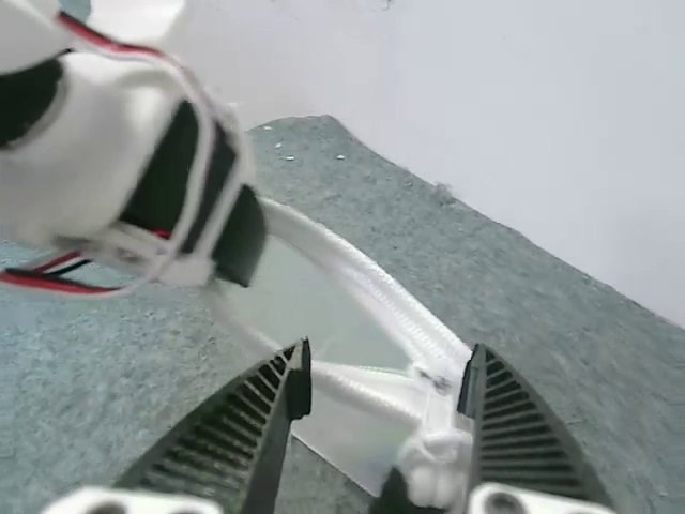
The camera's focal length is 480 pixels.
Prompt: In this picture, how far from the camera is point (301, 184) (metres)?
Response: It's roughly 0.57 metres from the lens.

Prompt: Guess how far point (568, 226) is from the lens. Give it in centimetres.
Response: Estimated at 47 centimetres.

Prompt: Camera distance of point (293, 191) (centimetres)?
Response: That's 56 centimetres.

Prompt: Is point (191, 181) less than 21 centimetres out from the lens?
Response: Yes.

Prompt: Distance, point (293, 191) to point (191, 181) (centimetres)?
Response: roughly 44 centimetres

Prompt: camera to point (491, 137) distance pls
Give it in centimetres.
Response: It's roughly 51 centimetres from the lens.

